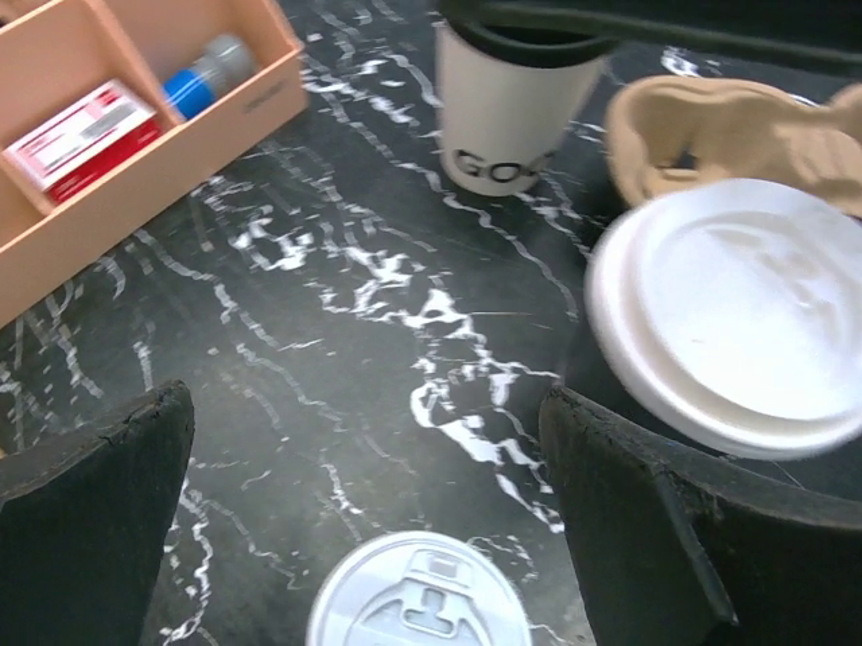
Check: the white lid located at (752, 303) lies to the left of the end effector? no
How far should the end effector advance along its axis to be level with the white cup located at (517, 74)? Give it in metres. 0.154
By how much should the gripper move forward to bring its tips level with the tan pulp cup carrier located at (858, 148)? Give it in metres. 0.169
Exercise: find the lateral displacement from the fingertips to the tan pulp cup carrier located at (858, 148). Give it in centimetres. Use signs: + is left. -24.2
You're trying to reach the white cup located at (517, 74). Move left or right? right
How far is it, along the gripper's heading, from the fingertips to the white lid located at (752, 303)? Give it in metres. 0.033
